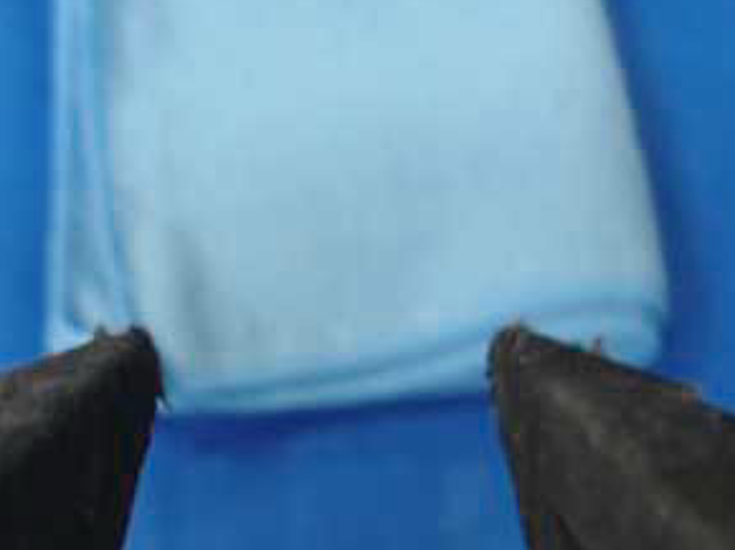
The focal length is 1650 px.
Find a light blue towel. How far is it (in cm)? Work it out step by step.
Pixel: (358, 143)
Endpoints: (50, 184), (635, 123)
Size in pixels = sqrt((635 - 50)^2 + (184 - 123)^2) = 588 px
Real size ≈ 14.9 cm
Distance = focal length * real size / size in pixels = 1650 * 14.9 / 588 = 41.8 cm
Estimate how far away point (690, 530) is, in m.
0.096
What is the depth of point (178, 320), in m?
0.389
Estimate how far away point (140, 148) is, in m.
0.419
